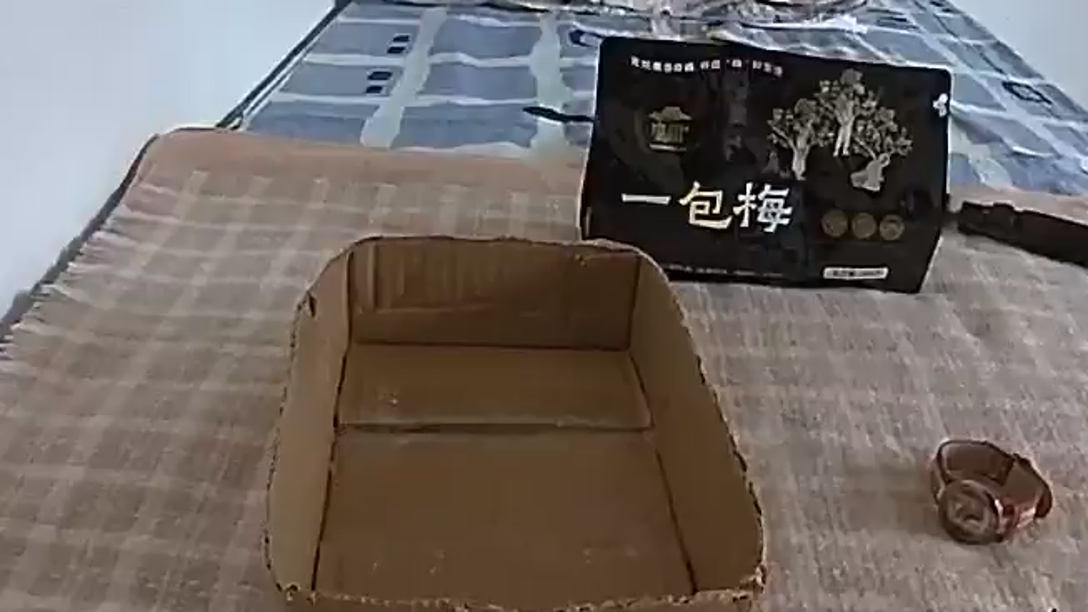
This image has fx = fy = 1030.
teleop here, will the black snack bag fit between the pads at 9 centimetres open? No
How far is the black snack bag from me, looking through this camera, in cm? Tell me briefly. It's about 62 centimetres away.
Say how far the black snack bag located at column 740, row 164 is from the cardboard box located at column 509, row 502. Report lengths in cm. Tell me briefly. Just about 29 centimetres.
